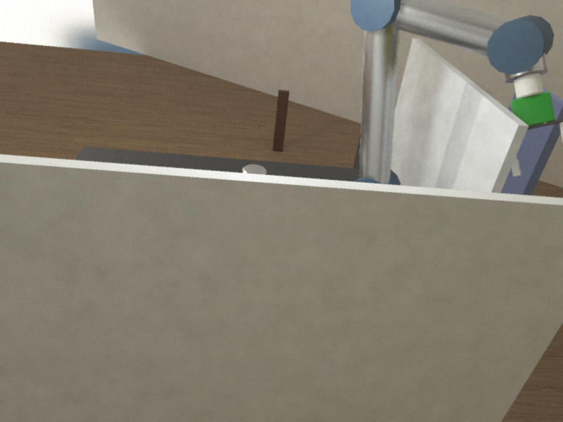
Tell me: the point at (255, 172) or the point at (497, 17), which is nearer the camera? point at (497, 17)
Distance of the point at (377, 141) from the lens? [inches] 44.4
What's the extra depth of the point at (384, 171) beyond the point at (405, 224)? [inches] 21.8
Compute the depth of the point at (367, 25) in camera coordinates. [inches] 39.6
